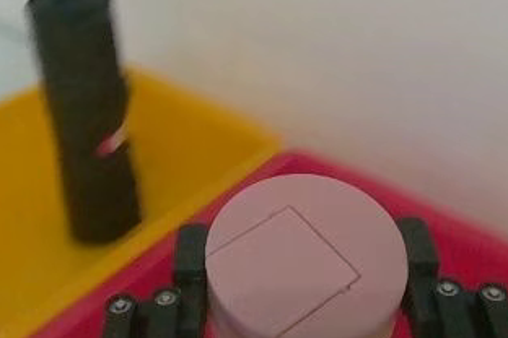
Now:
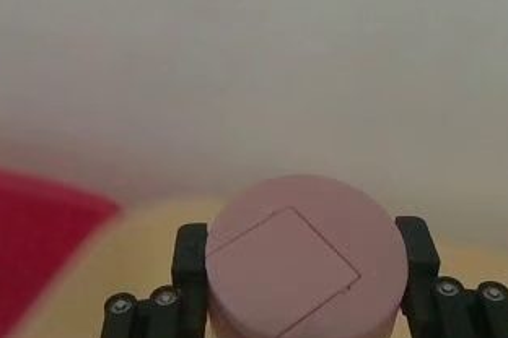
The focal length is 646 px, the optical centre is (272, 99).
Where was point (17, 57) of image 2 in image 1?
[428, 66]
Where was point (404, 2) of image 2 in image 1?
out of view
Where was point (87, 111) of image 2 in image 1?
[493, 137]
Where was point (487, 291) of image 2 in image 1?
on the gripper
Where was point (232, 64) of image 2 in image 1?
out of view
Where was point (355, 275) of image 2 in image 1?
moved
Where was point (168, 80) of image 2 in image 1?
out of view
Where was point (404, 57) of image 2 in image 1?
out of view
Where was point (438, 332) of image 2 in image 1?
on the gripper
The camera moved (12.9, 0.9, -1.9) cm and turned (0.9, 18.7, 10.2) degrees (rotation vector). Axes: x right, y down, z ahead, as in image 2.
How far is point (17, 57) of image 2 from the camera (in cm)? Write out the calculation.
Match in image 1: (428, 66)
Lens distortion: small
With the camera's turn undone = (428, 66) rotated by (-0.9, -18.7, -10.2) degrees = (208, 69)
Parallax in x = 208 − 17 = 191 px
Pixels from centre = 208 − 272 = -64 px
Depth = (focal length × move right − pixels from centre × move ahead) / parallax = (646 × 12.9 − (-64) × (-1.9)) / 191 = (8333.4 − 121.6) / 191 = 8211.8 / 191 = 43.0 cm
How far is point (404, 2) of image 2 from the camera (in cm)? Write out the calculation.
Match in image 1: out of view, so can't triangulate
Depth ≈ 33.3 cm
